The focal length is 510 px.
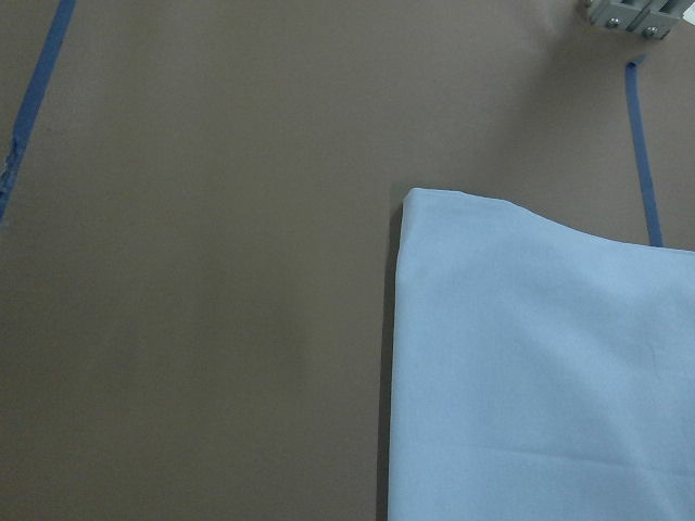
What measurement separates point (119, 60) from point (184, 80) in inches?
1.60

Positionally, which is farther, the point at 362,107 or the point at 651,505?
the point at 362,107

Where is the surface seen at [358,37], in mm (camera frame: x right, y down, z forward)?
(8, -157, 351)

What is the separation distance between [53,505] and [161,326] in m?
0.092

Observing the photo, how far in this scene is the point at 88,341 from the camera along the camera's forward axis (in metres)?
0.253

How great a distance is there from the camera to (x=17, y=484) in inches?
8.92

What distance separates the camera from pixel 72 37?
310 mm

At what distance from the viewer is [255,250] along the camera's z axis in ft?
0.935

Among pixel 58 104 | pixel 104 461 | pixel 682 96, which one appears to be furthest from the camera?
pixel 682 96

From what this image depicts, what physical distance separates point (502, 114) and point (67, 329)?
0.299 metres

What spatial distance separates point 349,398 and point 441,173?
0.155 meters

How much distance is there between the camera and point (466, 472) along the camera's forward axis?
0.855 feet

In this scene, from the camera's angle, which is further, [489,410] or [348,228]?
[348,228]

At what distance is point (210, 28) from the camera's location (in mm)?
331

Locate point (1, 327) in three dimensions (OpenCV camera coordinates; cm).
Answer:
(-17.1, 3.1, 24.8)

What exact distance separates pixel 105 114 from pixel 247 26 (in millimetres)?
111

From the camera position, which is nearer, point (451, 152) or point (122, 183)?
point (122, 183)

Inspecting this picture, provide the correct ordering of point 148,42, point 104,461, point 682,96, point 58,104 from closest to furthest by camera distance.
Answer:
1. point 104,461
2. point 58,104
3. point 148,42
4. point 682,96

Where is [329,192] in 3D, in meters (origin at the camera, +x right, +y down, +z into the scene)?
(-0.011, -0.043, 0.306)

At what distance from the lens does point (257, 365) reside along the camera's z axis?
0.264 metres

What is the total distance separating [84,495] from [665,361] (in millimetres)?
327

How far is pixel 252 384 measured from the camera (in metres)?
0.260

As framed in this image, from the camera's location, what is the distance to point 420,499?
0.824 feet
